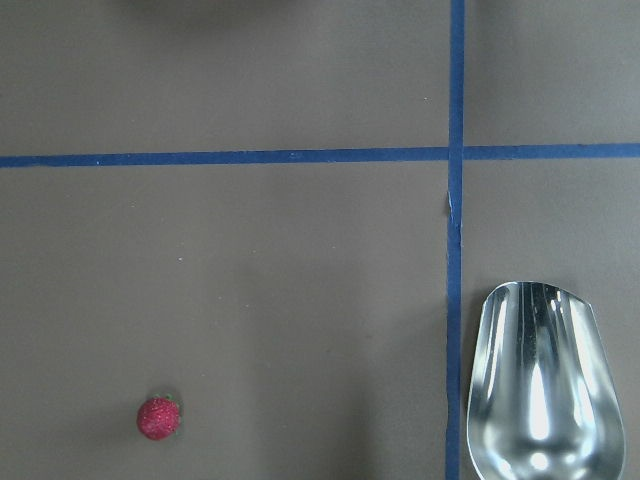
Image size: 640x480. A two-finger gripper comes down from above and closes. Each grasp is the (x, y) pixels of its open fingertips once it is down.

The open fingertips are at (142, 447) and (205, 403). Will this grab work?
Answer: Yes

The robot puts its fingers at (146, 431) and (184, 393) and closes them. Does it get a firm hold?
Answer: Yes

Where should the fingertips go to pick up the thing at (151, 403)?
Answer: [[164, 386], [165, 440]]

